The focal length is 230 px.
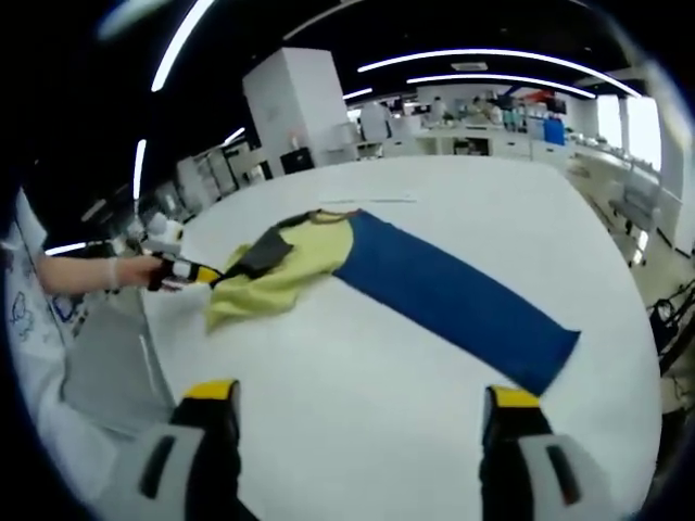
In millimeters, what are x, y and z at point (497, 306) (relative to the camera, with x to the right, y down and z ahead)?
(152, 30, 214)

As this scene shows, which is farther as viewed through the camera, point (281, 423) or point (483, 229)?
point (483, 229)

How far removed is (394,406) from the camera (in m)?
0.167

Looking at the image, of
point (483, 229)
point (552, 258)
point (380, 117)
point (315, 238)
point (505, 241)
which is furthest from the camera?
point (380, 117)

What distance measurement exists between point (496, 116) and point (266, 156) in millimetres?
5478

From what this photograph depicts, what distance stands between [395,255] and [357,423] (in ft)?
0.786

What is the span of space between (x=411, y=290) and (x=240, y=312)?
0.240 meters

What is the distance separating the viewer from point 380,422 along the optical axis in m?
0.158

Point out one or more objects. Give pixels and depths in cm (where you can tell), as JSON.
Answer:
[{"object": "tall white square pillar", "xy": [291, 103], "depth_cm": 227.6}, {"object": "long blue template", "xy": [456, 299], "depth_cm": 24.0}, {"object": "broad white worktable", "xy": [434, 217], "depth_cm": 41.0}, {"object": "yellow-green garment", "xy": [285, 271], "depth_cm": 33.0}, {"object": "blue bin", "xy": [555, 131]}]

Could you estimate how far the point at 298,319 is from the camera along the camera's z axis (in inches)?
10.99

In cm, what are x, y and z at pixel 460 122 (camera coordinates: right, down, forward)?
(261.3, -400.5, 436.5)

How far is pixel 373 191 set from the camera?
2.050 feet

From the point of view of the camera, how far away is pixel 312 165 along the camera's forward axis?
273.5 cm

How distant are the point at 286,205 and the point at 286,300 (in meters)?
0.556

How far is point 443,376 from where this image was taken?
17.7 centimetres

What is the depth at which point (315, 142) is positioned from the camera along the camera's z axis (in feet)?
8.617

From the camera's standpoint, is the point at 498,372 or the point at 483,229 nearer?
the point at 498,372

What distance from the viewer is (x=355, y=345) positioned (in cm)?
22.7
